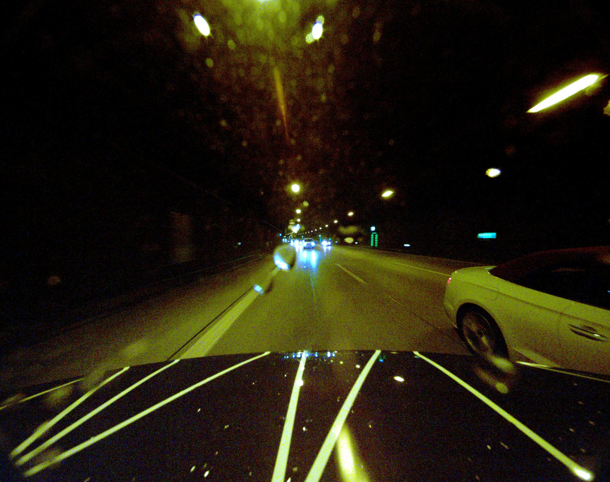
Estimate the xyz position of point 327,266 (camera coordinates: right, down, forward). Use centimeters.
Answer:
(131, 143, 1348)

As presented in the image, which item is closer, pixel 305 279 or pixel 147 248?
pixel 147 248

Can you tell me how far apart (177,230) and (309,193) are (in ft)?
31.0

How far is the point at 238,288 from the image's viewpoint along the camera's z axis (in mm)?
7769

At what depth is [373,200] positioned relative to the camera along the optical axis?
60.6 ft

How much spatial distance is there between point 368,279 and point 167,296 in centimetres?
721

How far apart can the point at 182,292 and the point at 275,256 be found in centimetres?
1635

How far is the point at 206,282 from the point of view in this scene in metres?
9.18

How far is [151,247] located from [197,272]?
3.40m

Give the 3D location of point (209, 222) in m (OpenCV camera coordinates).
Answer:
(-5.34, -1.14, 11.79)

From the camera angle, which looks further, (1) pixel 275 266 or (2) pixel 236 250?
(2) pixel 236 250

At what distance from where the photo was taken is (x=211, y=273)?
10990mm

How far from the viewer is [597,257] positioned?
790cm

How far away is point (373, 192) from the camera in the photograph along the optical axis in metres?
15.8

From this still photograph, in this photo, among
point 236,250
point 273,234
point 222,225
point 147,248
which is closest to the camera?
point 147,248

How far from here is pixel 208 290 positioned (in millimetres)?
7652

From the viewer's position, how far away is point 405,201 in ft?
62.1

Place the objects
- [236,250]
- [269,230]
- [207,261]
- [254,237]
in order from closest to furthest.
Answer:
[207,261], [236,250], [254,237], [269,230]

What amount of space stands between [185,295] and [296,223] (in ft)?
129

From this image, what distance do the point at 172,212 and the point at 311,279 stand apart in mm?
6184

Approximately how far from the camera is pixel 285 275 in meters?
10.6

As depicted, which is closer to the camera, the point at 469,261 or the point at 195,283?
the point at 469,261

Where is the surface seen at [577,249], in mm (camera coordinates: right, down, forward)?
(10726, 243, 8472)
